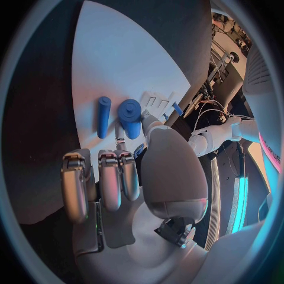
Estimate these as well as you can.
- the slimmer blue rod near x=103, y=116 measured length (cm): 4.9
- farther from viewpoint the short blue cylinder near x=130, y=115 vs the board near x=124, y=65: short blue cylinder
